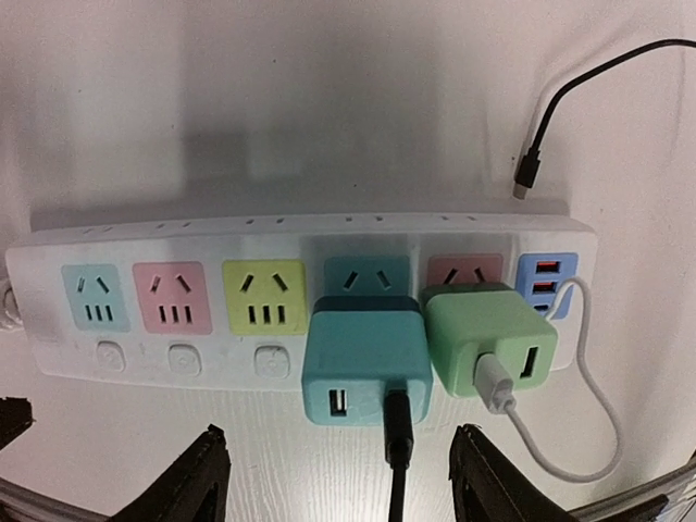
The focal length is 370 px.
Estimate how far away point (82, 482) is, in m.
0.231
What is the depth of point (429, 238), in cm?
14.7
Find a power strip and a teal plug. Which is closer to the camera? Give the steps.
Power strip: pixel (170, 303), depth ≈ 15.0 cm
Teal plug: pixel (365, 352), depth ≈ 11.5 cm
Compare the depths: 11.5 < 15.0
Closer: teal plug
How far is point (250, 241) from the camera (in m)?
0.144
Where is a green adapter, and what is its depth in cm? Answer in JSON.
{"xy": [472, 320], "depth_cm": 12.1}
